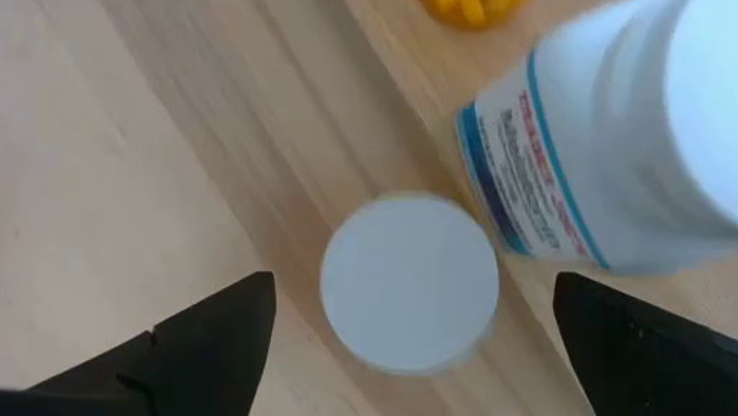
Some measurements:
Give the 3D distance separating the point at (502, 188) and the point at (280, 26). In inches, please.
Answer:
The Euclidean distance from the point at (502, 188) to the point at (280, 26) measures 4.5 in.
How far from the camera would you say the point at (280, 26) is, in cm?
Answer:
The camera sees the point at (280, 26) at a depth of 17.7 cm.
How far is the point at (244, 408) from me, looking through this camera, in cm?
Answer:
Looking through the camera, the point at (244, 408) is about 8.8 cm away.
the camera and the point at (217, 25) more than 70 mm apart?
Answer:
Yes.
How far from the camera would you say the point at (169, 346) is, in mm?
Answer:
Relative to the camera, the point at (169, 346) sits at a depth of 68 mm.
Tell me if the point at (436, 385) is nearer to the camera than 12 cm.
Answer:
No.
